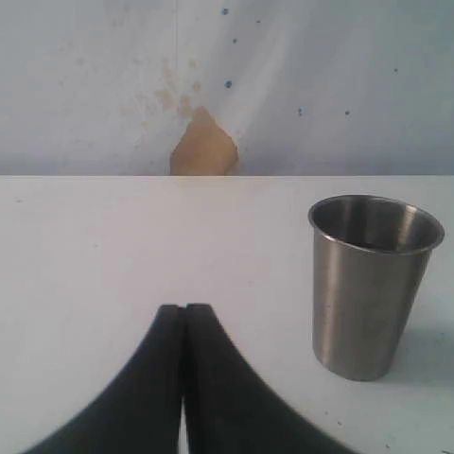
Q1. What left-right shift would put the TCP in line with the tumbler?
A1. Estimate: 0.126 meters to the right.

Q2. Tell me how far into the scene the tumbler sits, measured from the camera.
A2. Its depth is about 0.310 meters.

